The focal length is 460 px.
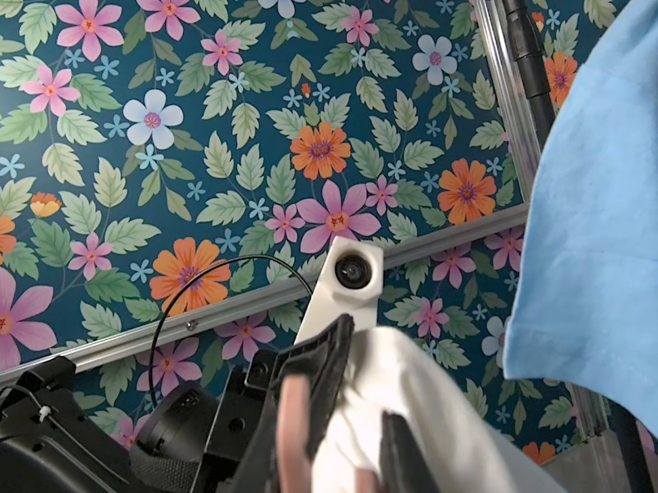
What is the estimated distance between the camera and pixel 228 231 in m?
0.73

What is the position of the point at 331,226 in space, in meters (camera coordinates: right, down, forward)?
(0.005, -0.036, 0.770)

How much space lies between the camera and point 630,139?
203 mm

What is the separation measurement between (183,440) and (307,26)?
25.63 inches

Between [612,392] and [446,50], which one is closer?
[612,392]

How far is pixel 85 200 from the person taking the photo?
2.200ft

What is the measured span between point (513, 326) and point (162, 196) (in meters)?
0.59

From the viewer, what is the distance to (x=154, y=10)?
2.225 feet

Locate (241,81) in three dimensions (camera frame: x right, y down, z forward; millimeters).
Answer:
(-143, -256, 720)

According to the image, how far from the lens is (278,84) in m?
0.73

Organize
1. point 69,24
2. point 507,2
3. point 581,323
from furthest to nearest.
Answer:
point 69,24
point 507,2
point 581,323

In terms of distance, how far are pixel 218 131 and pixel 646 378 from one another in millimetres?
633

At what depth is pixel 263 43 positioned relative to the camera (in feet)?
2.38

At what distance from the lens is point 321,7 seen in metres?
0.75

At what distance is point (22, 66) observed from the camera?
0.64 metres

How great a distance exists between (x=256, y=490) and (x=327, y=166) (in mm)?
708

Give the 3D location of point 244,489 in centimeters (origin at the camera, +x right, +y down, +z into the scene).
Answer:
(-1.3, 3.4, 7.4)

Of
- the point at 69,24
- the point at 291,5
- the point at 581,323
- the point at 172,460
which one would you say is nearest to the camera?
the point at 581,323

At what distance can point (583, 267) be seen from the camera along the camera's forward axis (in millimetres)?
229

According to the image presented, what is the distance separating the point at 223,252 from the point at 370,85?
36.6cm

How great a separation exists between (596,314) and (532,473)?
10.5 cm

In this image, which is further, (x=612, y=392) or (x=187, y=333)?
(x=187, y=333)
